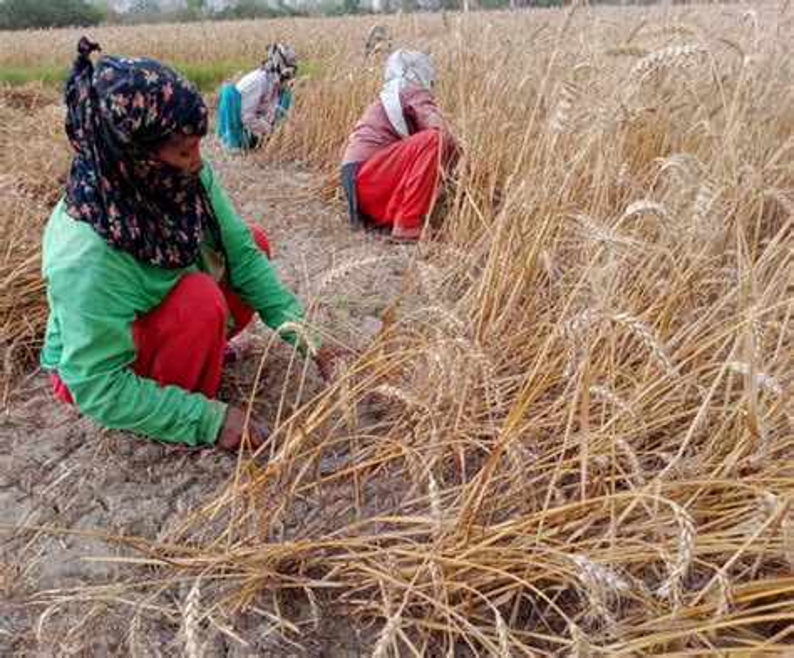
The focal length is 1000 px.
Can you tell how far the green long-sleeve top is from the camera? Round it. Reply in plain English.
In this image, the depth of the green long-sleeve top is roughly 6 ft.
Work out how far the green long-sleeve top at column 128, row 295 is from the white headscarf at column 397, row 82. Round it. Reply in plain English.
The 3D distance between the green long-sleeve top at column 128, row 295 and the white headscarf at column 397, row 82 comes to 6 ft.
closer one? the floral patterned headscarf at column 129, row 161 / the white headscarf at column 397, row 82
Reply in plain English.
Comparing the floral patterned headscarf at column 129, row 161 with the white headscarf at column 397, row 82, the nearer to the camera is the floral patterned headscarf.
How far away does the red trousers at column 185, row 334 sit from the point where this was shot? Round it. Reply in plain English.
Along the camera's viewing axis, the red trousers at column 185, row 334 is 7 ft out.
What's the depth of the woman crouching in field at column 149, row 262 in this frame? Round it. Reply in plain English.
Along the camera's viewing axis, the woman crouching in field at column 149, row 262 is 6 ft out.
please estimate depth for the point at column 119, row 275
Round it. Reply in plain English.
The point at column 119, row 275 has a depth from the camera of 6 ft.
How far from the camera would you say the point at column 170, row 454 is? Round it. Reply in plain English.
In camera coordinates, the point at column 170, row 454 has a depth of 7 ft.
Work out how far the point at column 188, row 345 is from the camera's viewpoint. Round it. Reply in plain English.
The point at column 188, row 345 lies at roughly 7 ft from the camera.
